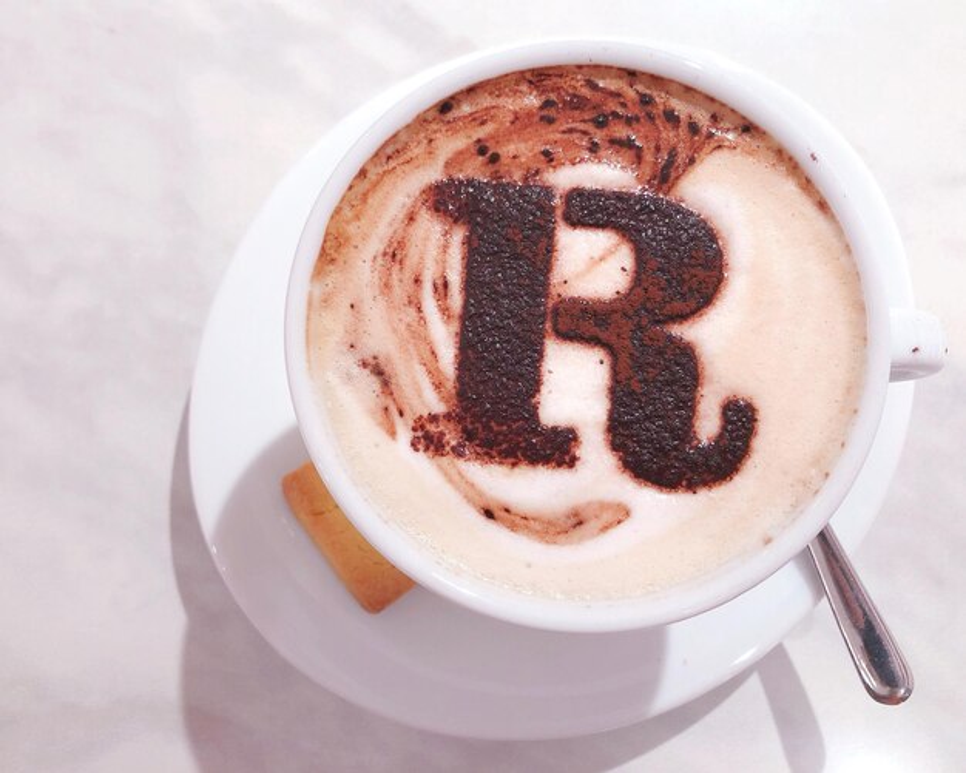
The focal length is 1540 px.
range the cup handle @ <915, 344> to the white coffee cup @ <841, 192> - 1.2in
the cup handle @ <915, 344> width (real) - 0.5in
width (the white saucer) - 5.6in
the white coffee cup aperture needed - 4.2in
